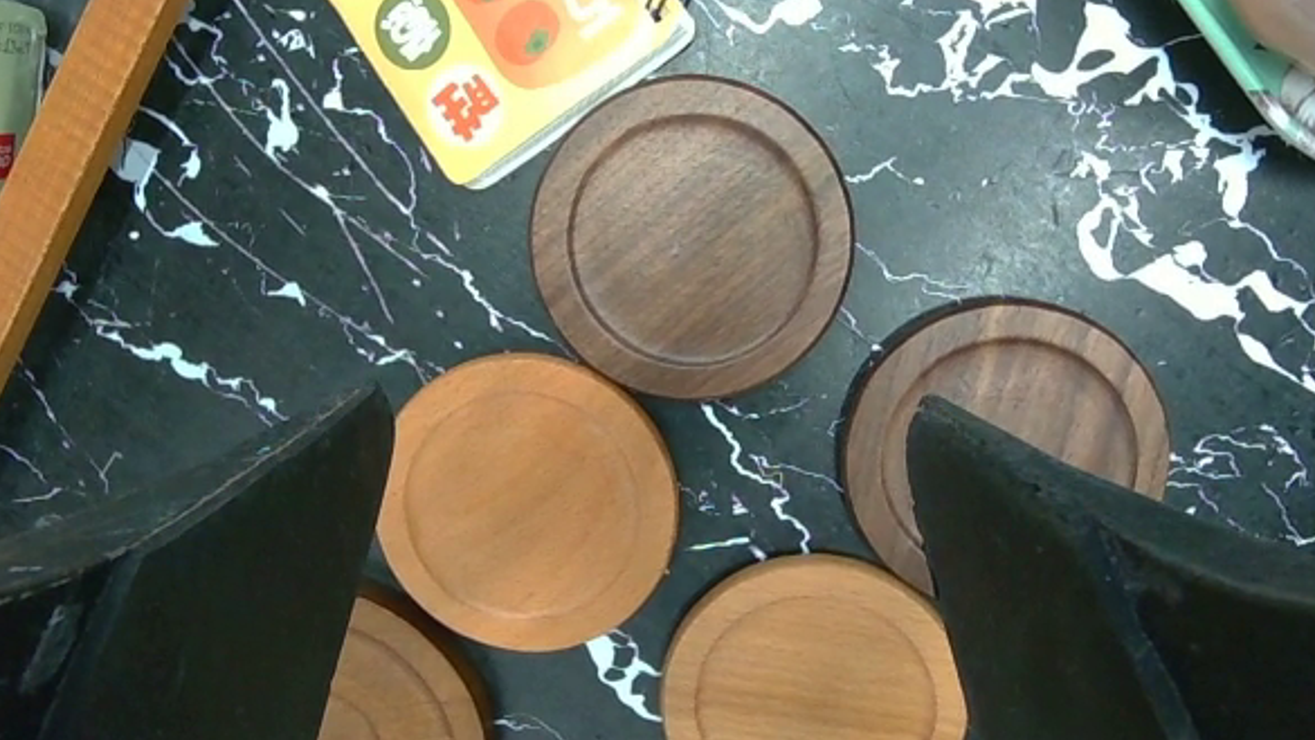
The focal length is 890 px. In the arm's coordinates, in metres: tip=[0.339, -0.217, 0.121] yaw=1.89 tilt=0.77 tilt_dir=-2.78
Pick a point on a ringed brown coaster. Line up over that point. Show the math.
Ringed brown coaster: pixel (693, 228)
Where the gripper would land: (666, 333)
Gap right in the image ~ 0.007 m
Gap up in the image ~ 0.029 m
Image right, in the arm's axes = (cos(yaw), sin(yaw)) = (cos(1.89), sin(1.89)) = (-0.314, 0.949)
Image up, in the arm's axes = (-sin(yaw), cos(yaw)) = (-0.949, -0.314)
Move = gap right * image right + gap up * image up = 0.007 * (-0.314, 0.949) + 0.029 * (-0.949, -0.314) = (-0.030, -0.002) m
Target = tip + move = (0.339, -0.217) + (-0.030, -0.002) = (0.309, -0.219) m
Length of the move = sqrt((-0.030)**2 + (-0.002)**2) = 0.030 m
Lined up before the move (within 0.02 m)? 0.030 >= 0.02, so no
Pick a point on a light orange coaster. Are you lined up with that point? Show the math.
Light orange coaster: pixel (531, 495)
Where the gripper would land: (666, 333)
Gap right in the image ~ -0.040 m
Gap up in the image ~ -0.048 m
Image right, in the arm's axes = (cos(yaw), sin(yaw)) = (cos(1.89), sin(1.89)) = (-0.314, 0.949)
Image up, in the arm's axes = (-sin(yaw), cos(yaw)) = (-0.949, -0.314)
Move = gap right * image right + gap up * image up = -0.040 * (-0.314, 0.949) + (-0.048) * (-0.949, -0.314) = (0.058, -0.023) m
Target = tip + move = (0.339, -0.217) + (0.058, -0.023) = (0.397, -0.240) m
Length of the move = sqrt(0.058**2 + (-0.023)**2) = 0.062 m
Lined up (within 0.02 m)? 0.062 >= 0.02, so no
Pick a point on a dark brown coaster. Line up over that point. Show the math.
Dark brown coaster: pixel (1032, 367)
Where the gripper would land: (666, 333)
Gap right in the image ~ 0.100 m
Gap up in the image ~ -0.009 m
Image right, in the arm's axes = (cos(yaw), sin(yaw)) = (cos(1.89), sin(1.89)) = (-0.314, 0.949)
Image up, in the arm's axes = (-sin(yaw), cos(yaw)) = (-0.949, -0.314)
Move = gap right * image right + gap up * image up = 0.100 * (-0.314, 0.949) + (-0.009) * (-0.949, -0.314) = (-0.023, 0.098) m
Target = tip + move = (0.339, -0.217) + (-0.023, 0.098) = (0.316, -0.119) m
Length of the move = sqrt((-0.023)**2 + 0.098**2) = 0.101 m
Lined up before the move (within 0.02 m)? 0.101 >= 0.02, so no
